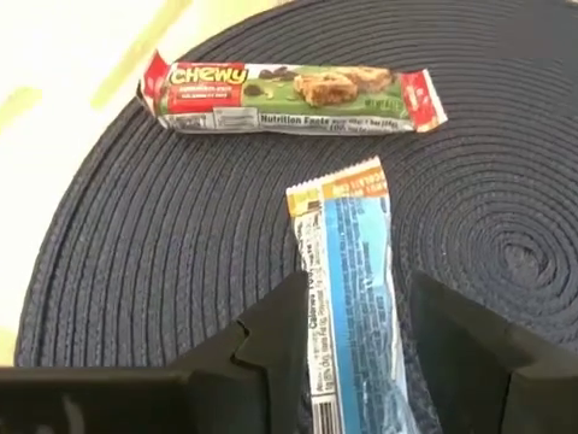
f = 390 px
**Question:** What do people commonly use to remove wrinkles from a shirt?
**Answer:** A clothes iron

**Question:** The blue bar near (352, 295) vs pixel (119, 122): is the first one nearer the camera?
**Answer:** yes

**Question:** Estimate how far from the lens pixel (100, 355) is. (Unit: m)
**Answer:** 0.135

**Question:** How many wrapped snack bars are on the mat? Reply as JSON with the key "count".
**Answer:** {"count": 2}

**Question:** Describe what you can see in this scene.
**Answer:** Wrapped snack bars lie on a dark, round mat with a spiral weave. One has a red and green wrapper with the word CHEWY on it, and the other has a blue, white and orange wrapper. Dark gripper fingers reach in from the bottom of the view.

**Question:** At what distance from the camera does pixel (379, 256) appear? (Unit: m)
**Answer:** 0.131

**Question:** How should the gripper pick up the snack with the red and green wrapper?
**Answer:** Grip it gently across its narrow width near the middle so it doesn't get crushed.

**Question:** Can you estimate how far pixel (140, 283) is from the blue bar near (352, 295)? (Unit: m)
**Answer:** 0.078

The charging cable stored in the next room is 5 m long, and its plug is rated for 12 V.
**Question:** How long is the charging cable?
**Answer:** 5 m

